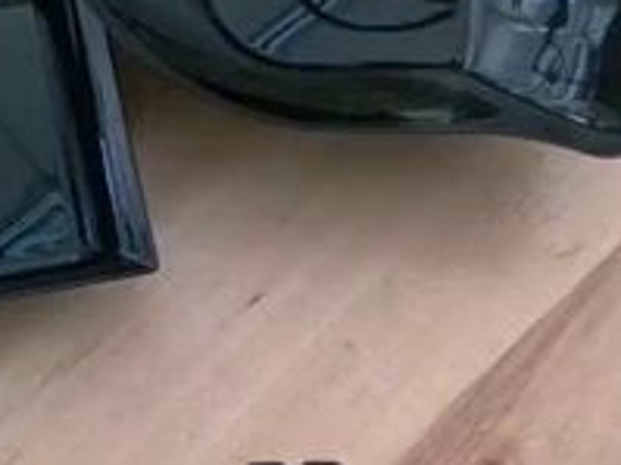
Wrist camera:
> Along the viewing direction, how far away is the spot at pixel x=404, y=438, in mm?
139 millimeters
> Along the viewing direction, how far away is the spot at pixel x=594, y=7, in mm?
146 millimeters
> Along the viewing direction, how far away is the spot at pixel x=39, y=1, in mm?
153 millimeters
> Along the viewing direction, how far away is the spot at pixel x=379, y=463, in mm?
137 millimeters
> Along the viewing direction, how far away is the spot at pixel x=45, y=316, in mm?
138 millimeters
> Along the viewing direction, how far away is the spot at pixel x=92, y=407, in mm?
134 millimeters
